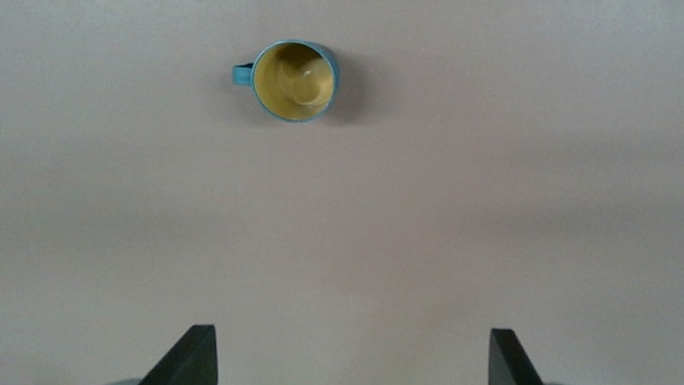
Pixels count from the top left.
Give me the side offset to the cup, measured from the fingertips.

left: 0.097 m

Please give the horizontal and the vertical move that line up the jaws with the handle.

left: 0.132 m, then up: 0.122 m

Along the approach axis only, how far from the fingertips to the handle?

0.319 m

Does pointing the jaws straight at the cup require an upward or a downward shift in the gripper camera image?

up

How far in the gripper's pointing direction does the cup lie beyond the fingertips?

0.402 m

